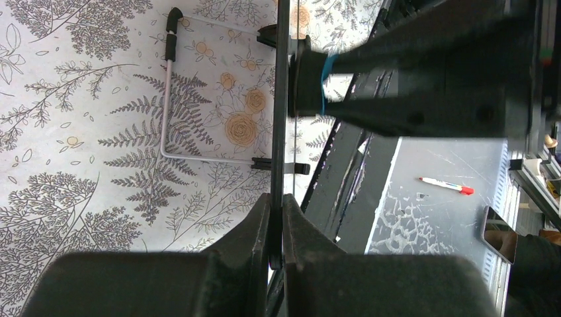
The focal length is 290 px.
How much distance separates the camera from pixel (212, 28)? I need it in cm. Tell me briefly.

Somewhere near 32 centimeters.

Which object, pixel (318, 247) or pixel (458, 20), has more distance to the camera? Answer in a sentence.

I think pixel (458, 20).

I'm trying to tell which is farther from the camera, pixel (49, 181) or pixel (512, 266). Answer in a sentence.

It's pixel (512, 266).

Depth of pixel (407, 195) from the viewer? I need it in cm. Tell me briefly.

About 47 centimeters from the camera.

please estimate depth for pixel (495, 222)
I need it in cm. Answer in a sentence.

The depth is 59 centimeters.

